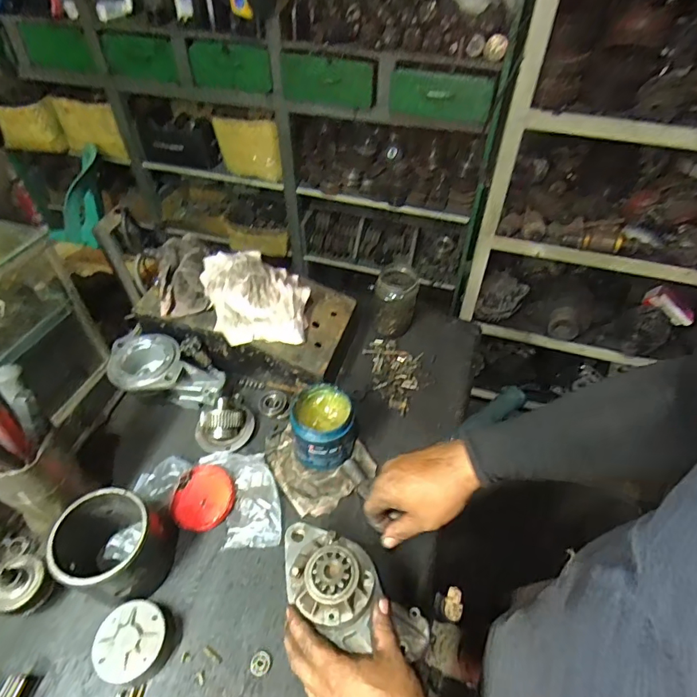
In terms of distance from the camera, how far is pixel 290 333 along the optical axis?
0.73 meters

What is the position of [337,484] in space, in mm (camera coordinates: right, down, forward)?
(-16, 202, 669)

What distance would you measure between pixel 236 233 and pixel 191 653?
1.46m

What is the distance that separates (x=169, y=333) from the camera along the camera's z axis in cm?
77.5

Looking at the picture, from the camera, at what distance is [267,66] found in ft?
4.18

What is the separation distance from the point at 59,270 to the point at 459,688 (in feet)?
4.29

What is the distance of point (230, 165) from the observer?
1587 mm

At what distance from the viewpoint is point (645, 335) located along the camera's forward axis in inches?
49.68

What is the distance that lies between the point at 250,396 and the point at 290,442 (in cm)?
13.3

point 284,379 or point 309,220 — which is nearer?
point 284,379

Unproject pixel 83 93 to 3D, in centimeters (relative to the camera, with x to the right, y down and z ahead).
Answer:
(-97.3, -93.7, 166.0)

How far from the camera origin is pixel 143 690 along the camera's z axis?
0.52 metres

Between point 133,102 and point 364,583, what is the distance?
1.66 meters

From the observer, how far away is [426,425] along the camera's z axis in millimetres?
743

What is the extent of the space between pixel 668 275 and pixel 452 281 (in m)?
0.65

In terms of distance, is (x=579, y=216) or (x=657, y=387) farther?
(x=579, y=216)

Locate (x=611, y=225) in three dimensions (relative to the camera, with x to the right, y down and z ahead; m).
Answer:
(0.678, -0.317, 1.164)

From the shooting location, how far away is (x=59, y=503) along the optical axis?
565 millimetres

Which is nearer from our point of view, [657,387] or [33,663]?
[657,387]

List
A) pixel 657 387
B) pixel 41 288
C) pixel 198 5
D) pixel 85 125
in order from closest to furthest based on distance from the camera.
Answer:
pixel 657 387, pixel 41 288, pixel 198 5, pixel 85 125

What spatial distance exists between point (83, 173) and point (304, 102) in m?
0.92

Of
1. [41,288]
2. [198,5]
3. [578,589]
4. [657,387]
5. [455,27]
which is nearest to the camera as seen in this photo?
[578,589]

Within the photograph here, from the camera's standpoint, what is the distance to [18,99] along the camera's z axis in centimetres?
168.1
